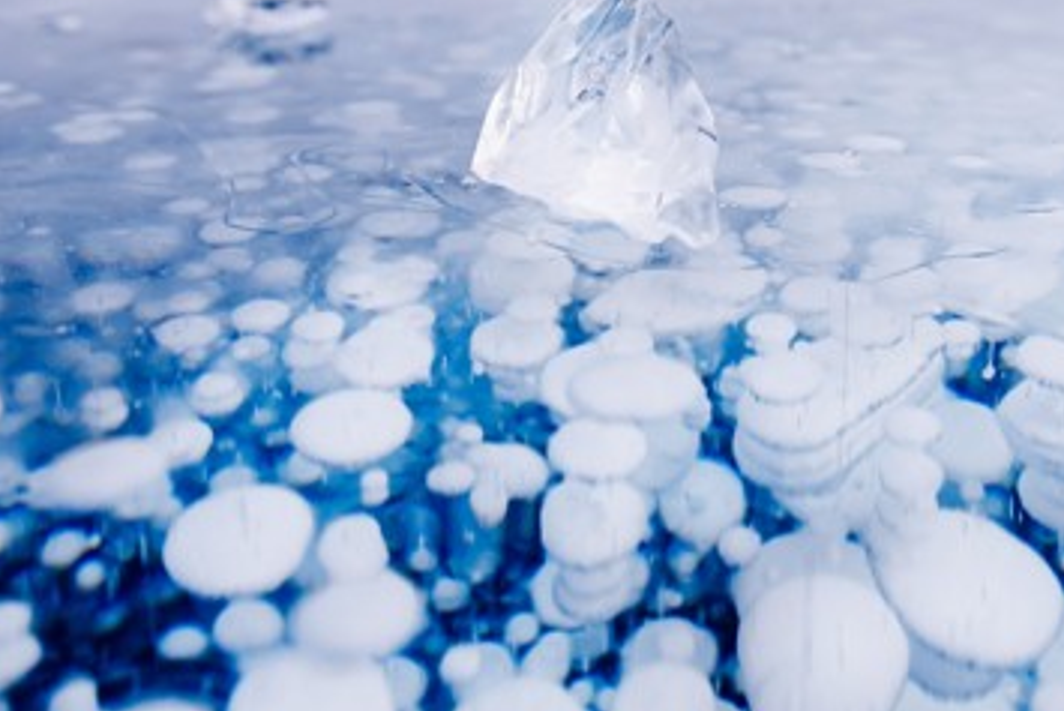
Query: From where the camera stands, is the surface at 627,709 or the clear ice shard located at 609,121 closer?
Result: The surface at 627,709
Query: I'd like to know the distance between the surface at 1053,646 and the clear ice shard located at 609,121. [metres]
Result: About 0.530m
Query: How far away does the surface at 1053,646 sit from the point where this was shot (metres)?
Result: About 0.615m
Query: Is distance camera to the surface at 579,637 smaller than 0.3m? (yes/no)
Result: No
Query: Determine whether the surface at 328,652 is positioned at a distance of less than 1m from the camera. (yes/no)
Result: Yes
